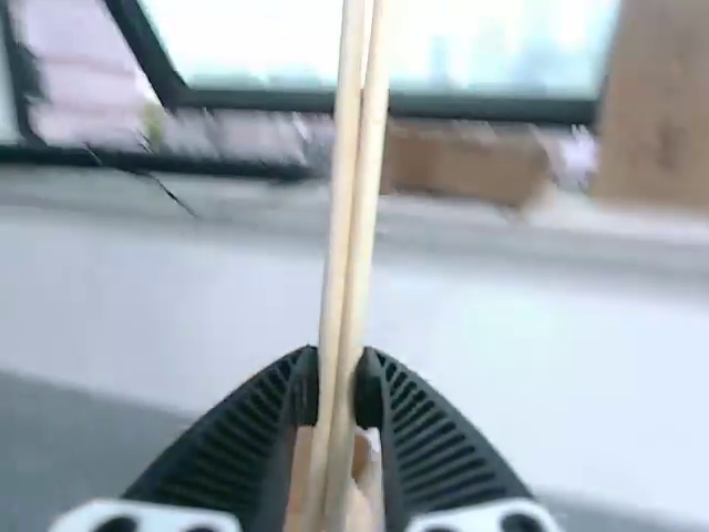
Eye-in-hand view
Checking: how far is point (55,407) from my camera right now in centimetres?
~56.6 cm.
State how much farther from the camera point (260,52) is than point (36,511). [centimetres]
~35.0 cm.
which is deeper point (461,143) or point (20,228)
Point (20,228).
Quick one: depth of point (647,99) in centimetres?
~41.3 cm.
